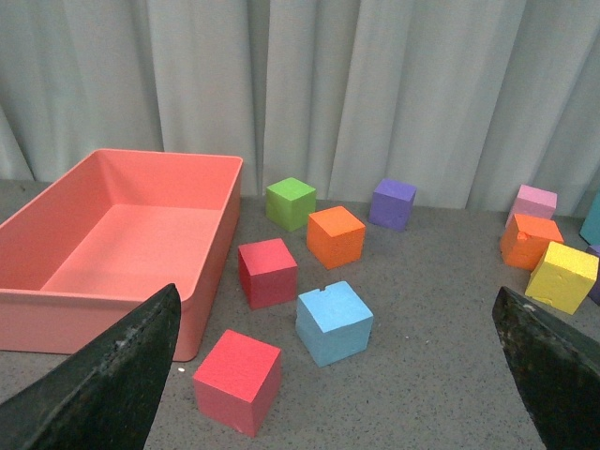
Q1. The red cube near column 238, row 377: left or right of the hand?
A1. Left.

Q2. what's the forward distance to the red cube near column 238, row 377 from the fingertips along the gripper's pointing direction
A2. Something like 140 millimeters.

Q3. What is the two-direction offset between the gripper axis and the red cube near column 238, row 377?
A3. Shift 63 millimeters to the left and 208 millimeters down.

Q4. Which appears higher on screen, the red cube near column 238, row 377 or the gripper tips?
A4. The gripper tips are higher in the picture.

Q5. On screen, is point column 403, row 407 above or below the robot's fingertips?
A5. In the image, point column 403, row 407 is below the robot's fingertips.

